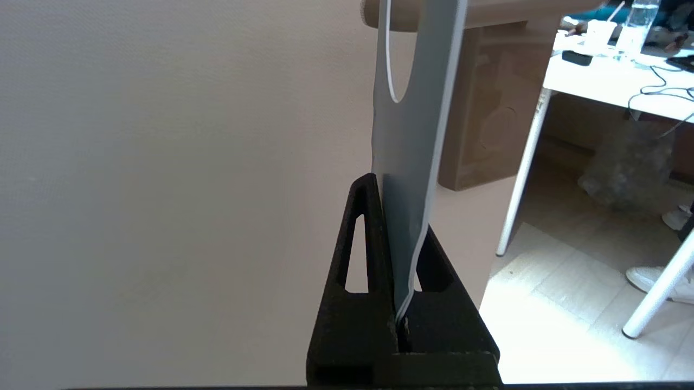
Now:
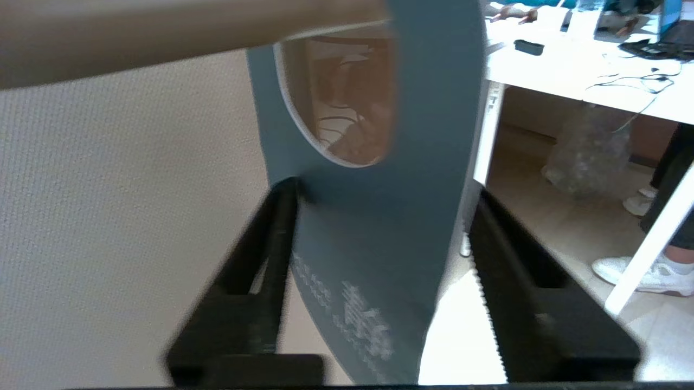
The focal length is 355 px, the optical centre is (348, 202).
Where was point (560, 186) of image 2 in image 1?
[597, 197]
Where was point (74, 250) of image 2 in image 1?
[317, 149]
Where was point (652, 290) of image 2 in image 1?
[688, 301]
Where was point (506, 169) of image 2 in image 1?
[542, 177]
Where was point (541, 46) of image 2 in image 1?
[589, 57]
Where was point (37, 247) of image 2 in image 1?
[302, 143]
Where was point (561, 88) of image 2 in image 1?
[607, 95]
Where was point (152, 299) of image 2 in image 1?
[340, 194]
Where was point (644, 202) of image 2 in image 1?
[684, 218]
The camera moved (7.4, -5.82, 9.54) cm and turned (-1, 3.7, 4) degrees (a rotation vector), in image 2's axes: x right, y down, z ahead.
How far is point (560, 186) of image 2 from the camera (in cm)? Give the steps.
Same point in image 1: (597, 197)
Lens distortion: small
Without the rotation = (597, 197) rotated by (1, -3.7, -4) degrees = (563, 175)
Parallax in y = 175 - 186 = -11 px
Pixels from centre = 175 - 202 = -27 px
Depth = (focal length · move down - pixels from centre · move ahead) / parallax = (355 · (-5.82) - (-27) · 9.54) / (-11) = (-2066.1 - (-257.58)) / (-11) = -1808.52 / (-11) = 164.4 cm
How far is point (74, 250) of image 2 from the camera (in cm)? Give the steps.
Same point in image 1: (317, 149)
Lens distortion: small
Without the rotation = (317, 149) rotated by (1, -3.7, -4) degrees = (290, 145)
Parallax in x = 290 - 74 = 216 px
Pixels from centre = 290 - 348 = -58 px
Depth = (focal length · move right - pixels from centre · move ahead) / parallax = (355 · 7.4 - (-58) · 9.54) / 216 = (2627 - (-553.32)) / 216 = 3180.32 / 216 = 14.7 cm
